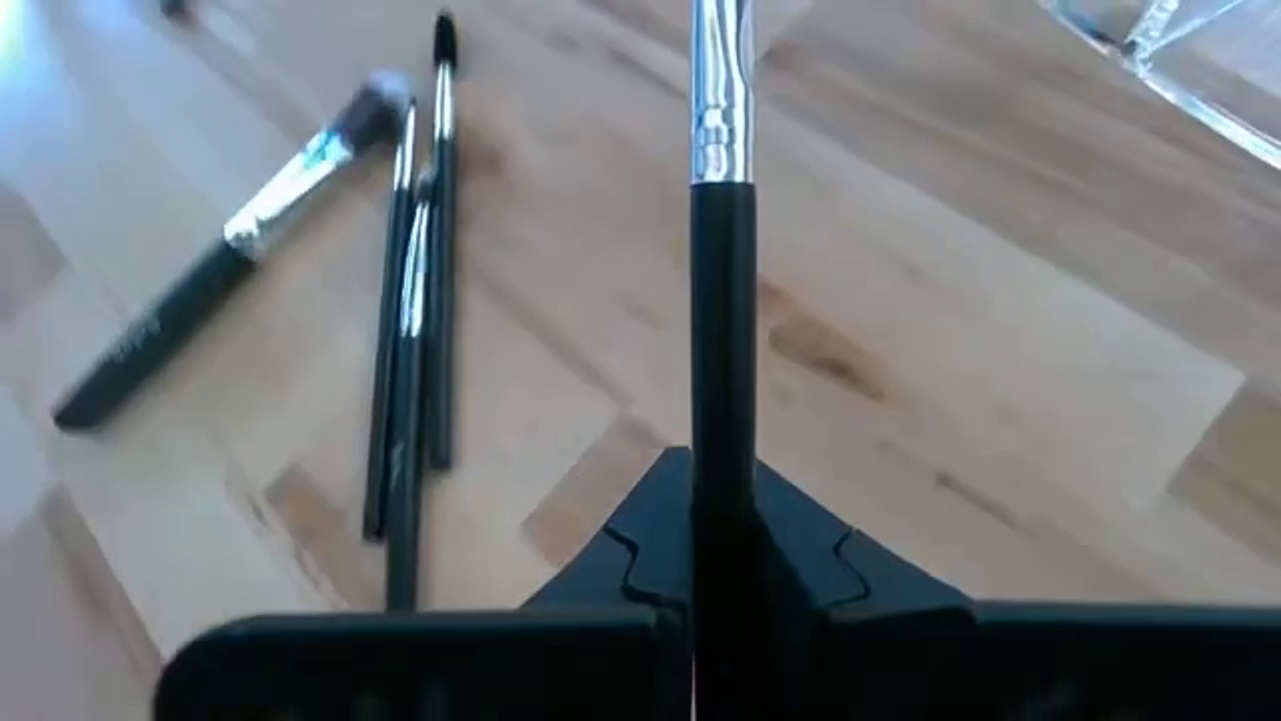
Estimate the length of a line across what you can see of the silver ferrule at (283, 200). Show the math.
Actual size ≈ 4.7 cm
Endpoints: (236, 249), (343, 141)
Size in the image = √((343 - 236)² + (249 - 141)²) = 152 px
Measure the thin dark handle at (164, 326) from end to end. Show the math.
Actual size ≈ 7.3 cm
Endpoints: (63, 429), (239, 252)
Size in the image = √((239 - 63)² + (429 - 252)²) = 250 px
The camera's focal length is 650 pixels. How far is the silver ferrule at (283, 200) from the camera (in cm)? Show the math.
Depth = focal length · actual size / size in the image = 650 · 4.7 / 152 = 20.1 cm
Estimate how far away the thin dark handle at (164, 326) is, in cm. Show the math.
Depth = focal length · actual size / size in the image = 650 · 7.3 / 250 = 19.0 cm
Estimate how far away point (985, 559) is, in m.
0.14
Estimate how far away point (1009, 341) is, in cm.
15.3
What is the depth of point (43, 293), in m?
0.22
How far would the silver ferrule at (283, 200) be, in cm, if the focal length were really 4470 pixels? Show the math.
Depth = focal length · actual size / size in the image = 4470 · 4.7 / 152 = 138.2 cm
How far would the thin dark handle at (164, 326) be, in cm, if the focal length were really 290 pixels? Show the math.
Depth = focal length · actual size / size in the image = 290 · 7.3 / 250 = 8.5 cm
